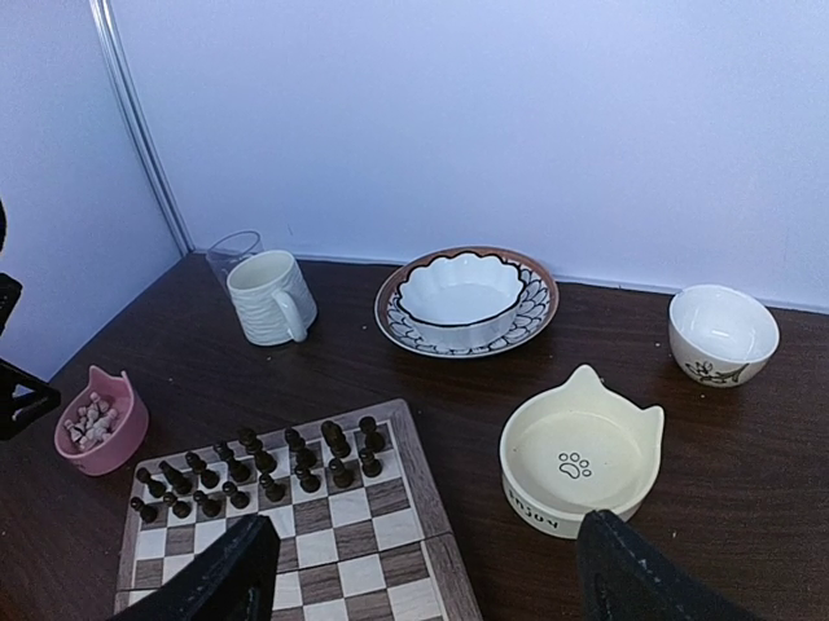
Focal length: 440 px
Input: Would you say the end effector should go up or down, in its camera view, to point directly at the board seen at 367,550?
Output: down
Input: Is the gripper currently to the right of the small white bowl seen at 723,335, so that it must move left? (Y/N)
Output: N
Input: Along the approach direction, how far must the gripper still advance to reach the small white bowl seen at 723,335, in metres? Digits only.
Output: 0.279
Input: How far does the board sit to either side of the jaws, in metres? Digits only. Positive means right.
Output: -0.041
